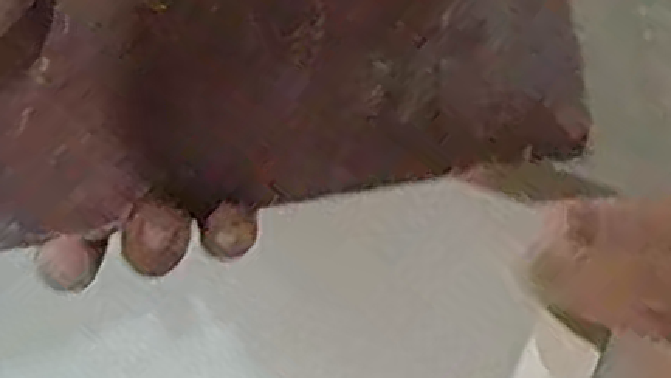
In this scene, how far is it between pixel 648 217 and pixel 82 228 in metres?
0.151

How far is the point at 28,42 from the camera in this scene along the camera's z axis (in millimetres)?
271

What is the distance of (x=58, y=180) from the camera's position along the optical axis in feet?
0.920

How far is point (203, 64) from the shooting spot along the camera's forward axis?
0.277 m

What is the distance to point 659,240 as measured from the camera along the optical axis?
245 millimetres

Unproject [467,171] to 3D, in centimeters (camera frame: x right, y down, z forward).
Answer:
(3.7, -0.5, 29.2)

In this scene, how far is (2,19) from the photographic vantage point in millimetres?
252

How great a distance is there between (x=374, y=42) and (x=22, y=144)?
105mm

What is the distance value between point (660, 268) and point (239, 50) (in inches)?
4.77

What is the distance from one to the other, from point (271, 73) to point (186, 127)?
29mm

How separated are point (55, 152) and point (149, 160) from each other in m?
0.027

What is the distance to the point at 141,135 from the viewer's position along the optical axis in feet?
0.919

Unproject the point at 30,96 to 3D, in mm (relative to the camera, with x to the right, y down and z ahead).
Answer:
(-87, -26, 274)

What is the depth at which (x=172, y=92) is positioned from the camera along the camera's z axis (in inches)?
10.94

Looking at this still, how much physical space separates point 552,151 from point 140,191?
11.8 centimetres

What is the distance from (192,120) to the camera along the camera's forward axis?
281 mm

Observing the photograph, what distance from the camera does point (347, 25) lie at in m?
0.278

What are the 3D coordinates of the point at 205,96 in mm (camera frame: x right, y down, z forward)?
(-37, -26, 280)
